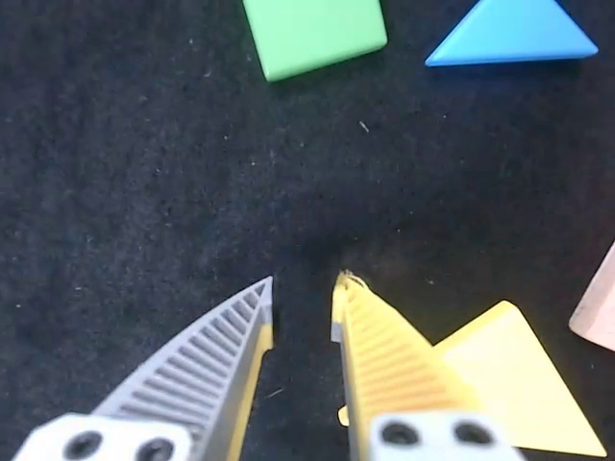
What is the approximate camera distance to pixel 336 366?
0.505 feet

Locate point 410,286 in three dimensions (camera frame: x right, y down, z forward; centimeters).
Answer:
(3.6, 2.0, 14.9)

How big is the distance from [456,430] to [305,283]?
0.267 feet

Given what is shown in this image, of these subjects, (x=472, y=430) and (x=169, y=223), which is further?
(x=169, y=223)

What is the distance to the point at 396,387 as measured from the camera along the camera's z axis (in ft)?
0.291

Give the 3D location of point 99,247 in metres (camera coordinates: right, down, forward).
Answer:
(-0.072, 0.006, 0.152)

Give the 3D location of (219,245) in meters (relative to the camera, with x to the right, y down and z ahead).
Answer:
(-0.030, 0.006, 0.150)

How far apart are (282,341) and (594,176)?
11.8cm

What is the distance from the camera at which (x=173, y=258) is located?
0.152 meters

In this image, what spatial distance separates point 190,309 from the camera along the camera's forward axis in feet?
0.504

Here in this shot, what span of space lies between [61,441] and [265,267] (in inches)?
3.42

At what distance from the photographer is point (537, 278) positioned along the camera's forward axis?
147 millimetres

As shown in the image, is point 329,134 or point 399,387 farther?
point 329,134

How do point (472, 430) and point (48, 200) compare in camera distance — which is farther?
point (48, 200)

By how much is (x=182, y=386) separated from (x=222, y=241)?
0.223 feet

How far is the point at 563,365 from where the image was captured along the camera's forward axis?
151mm

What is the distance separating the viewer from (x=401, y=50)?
139mm

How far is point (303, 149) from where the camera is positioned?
5.68 inches

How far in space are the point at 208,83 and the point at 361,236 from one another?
72 mm

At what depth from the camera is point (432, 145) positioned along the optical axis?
0.143m

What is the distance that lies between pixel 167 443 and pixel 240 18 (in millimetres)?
123
